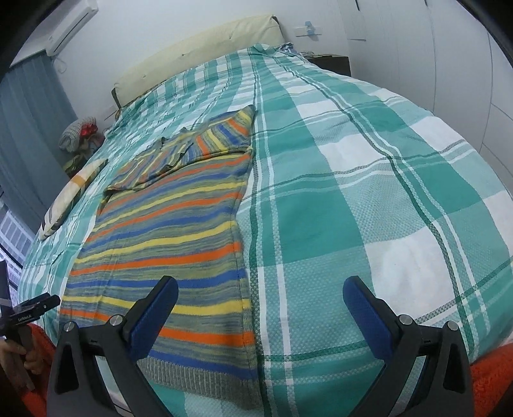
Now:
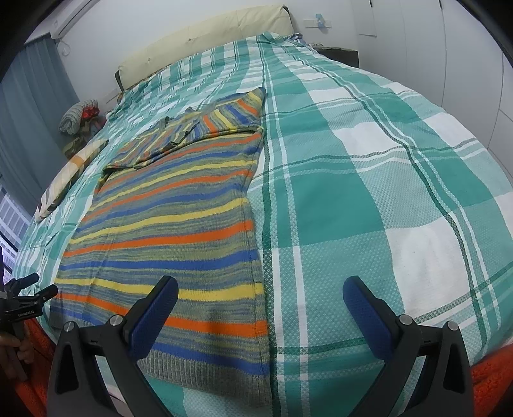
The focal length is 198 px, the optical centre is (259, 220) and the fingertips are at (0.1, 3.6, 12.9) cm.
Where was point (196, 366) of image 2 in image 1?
[194, 372]
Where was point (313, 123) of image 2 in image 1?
[300, 139]
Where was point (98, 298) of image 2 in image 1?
[106, 314]
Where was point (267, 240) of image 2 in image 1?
[253, 260]
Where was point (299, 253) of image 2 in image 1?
[282, 270]
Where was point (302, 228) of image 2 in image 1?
[285, 247]
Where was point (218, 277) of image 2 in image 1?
[212, 294]
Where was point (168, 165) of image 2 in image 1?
[165, 188]
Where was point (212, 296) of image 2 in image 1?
[206, 311]
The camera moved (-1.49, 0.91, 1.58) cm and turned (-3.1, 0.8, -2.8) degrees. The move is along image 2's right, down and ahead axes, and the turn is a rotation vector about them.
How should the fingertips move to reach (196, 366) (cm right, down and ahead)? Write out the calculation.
Match in image 1: (194, 372)
Lens distortion: too large to triangulate
Depth ≈ 10.9 cm
Right of the camera ≈ -4.6 cm
Down from the camera ≈ 10.6 cm
From the fingertips = (right, down, depth) - fingertips = (-4.6, 10.6, 10.9) - (0.1, 3.6, 12.9) = (-4.7, 7.0, -2.0) cm
Is that point where the fingertips would close? no
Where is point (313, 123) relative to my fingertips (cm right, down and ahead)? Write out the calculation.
Match in image 1: (300, 139)
Lens distortion: too large to triangulate
Depth ≈ 25.9 cm
Right of the camera ≈ 8.0 cm
Down from the camera ≈ -14.3 cm
From the fingertips = (right, down, depth) - fingertips = (8.0, -14.3, 25.9) - (0.1, 3.6, 12.9) = (7.9, -17.9, 13.0) cm
Is that point where the fingertips would close? no
